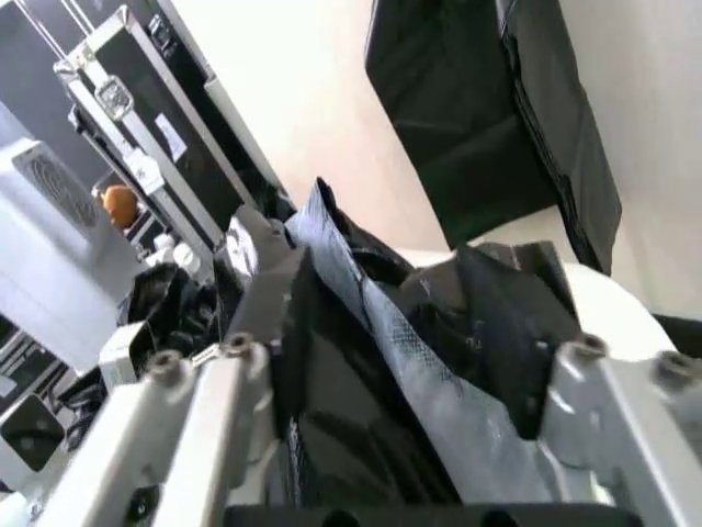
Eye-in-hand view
How far is the point at <184, 133> beyond the point at <421, 30> as seen from the camera?
a. 363.4 cm
b. 37.2 cm
c. 79.6 cm
d. 170.0 cm
c

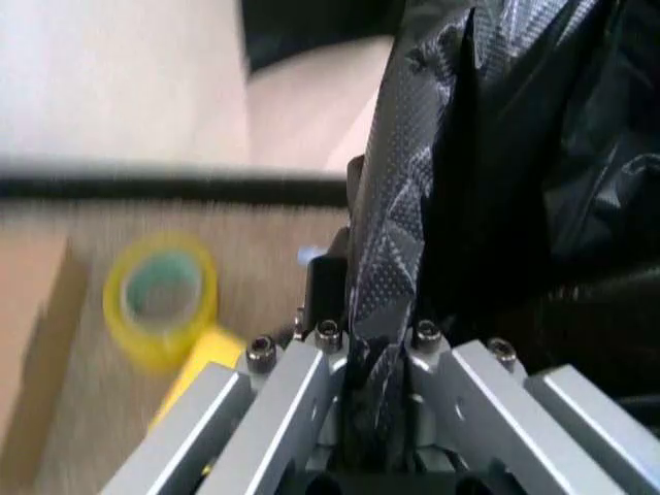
How far is the point at <58, 276> beyond the point at <420, 377> as seen from the camera?
a. 5.7 cm
b. 9.6 cm
c. 27.0 cm
d. 16.1 cm
c

